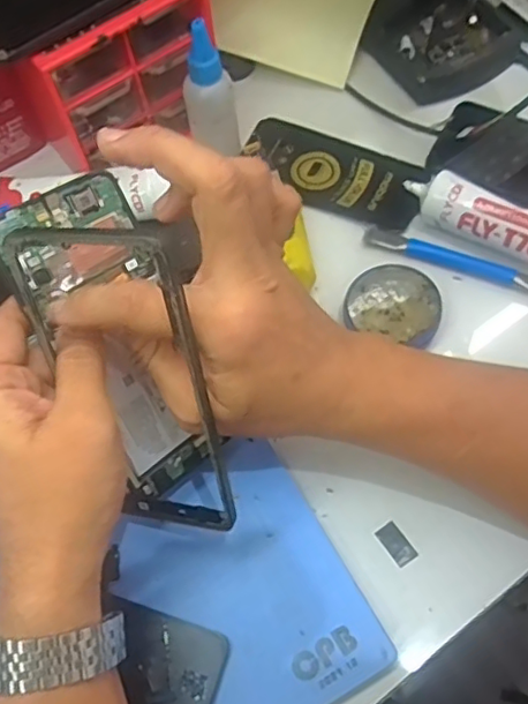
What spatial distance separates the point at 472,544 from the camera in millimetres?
370

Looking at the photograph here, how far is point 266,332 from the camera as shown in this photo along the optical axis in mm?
282

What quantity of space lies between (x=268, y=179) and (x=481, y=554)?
24.1cm

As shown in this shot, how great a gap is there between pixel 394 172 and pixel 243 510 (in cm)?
28.2

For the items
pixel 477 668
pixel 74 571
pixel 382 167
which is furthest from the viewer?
pixel 477 668

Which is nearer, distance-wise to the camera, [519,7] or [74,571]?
[74,571]

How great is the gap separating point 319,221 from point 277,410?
22.2 centimetres

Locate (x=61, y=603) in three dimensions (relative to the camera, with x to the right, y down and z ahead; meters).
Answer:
(-0.085, 0.106, 0.268)

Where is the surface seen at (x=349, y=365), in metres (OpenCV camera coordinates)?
(0.042, 0.007, 0.313)

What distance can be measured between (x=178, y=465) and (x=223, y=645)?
0.325 feet

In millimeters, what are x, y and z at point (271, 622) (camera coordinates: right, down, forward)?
(4, 147, 346)

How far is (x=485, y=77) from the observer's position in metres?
0.52

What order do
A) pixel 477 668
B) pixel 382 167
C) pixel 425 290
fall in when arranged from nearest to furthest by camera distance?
pixel 425 290 → pixel 382 167 → pixel 477 668

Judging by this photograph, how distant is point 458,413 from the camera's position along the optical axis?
0.32m

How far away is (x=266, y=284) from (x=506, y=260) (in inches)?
8.93

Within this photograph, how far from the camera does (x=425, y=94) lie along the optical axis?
0.52m

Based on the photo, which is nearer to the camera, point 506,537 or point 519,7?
point 506,537

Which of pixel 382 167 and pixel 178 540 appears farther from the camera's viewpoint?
pixel 382 167

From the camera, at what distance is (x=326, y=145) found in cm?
51.4

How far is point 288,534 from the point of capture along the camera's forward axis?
369 millimetres

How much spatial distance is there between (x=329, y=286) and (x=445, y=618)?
0.738 ft

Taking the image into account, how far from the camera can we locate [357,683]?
333mm

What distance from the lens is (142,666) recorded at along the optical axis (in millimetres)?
338
